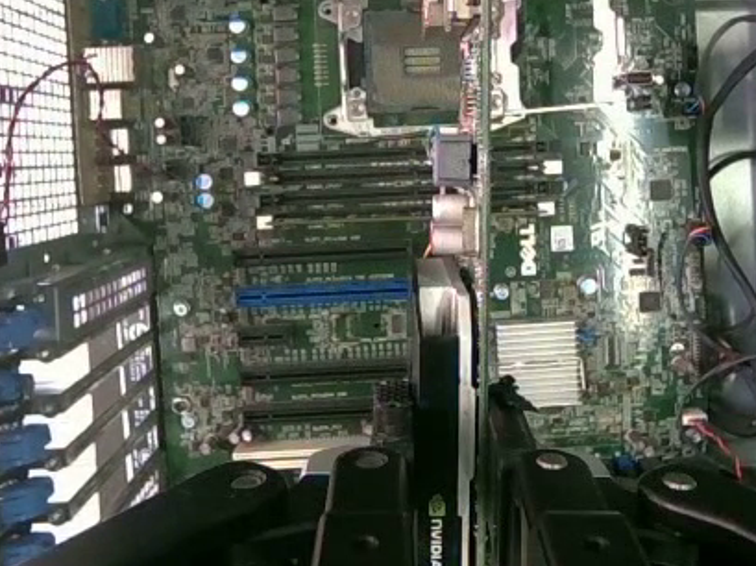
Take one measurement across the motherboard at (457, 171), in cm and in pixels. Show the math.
Physical size ≈ 29.0 cm
Edges: (120, 187), (690, 160)
Size in the image = √((690 - 120)² + (187 - 160)²) = 571 px
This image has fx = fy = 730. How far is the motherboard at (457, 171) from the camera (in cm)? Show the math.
Distance from the camera = focal length · physical size / size in the image = 730 · 29.0 / 571 = 37.1 cm
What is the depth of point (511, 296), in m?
0.377
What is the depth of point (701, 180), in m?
0.373
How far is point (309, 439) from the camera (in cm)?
37.4
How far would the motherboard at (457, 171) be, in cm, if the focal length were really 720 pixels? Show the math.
Distance from the camera = focal length · physical size / size in the image = 720 · 29.0 / 571 = 36.6 cm
